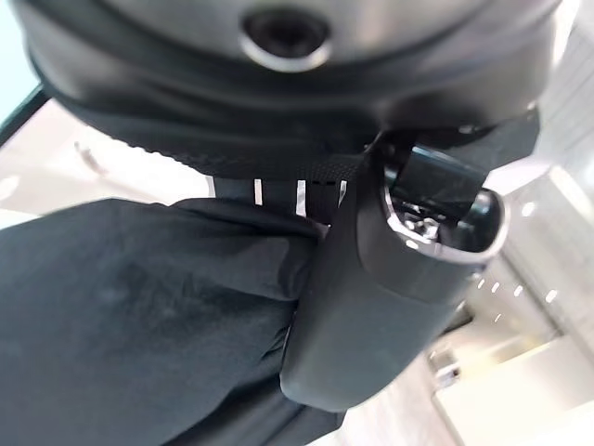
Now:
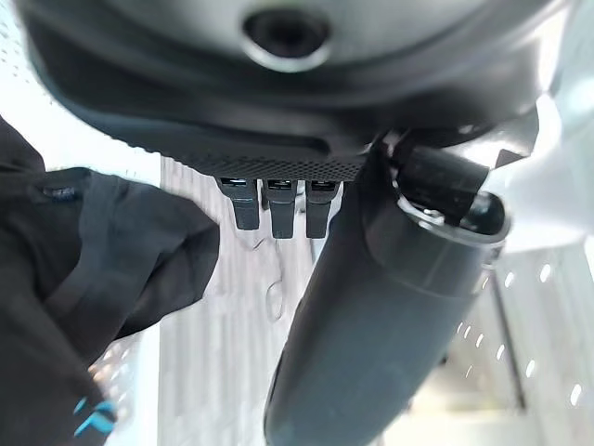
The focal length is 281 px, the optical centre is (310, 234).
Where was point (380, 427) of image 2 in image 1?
on the gripper
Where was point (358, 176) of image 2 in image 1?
on the gripper
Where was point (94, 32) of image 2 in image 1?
on the gripper
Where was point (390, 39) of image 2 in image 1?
on the gripper
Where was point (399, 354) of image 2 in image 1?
on the gripper
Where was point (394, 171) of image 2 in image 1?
on the gripper
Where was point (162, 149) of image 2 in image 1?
on the gripper
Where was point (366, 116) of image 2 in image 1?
on the gripper
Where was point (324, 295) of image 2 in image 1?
on the gripper
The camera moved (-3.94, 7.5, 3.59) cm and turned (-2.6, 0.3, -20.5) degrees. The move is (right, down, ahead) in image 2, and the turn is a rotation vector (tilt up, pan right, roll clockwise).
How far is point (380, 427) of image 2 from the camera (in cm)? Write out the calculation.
Same point in image 1: it moves with the camera, so can't triangulate
Estimated depth ≈ 7.0 cm
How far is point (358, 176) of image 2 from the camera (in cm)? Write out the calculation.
Same point in image 1: it moves with the camera, so can't triangulate
Estimated depth ≈ 6.0 cm
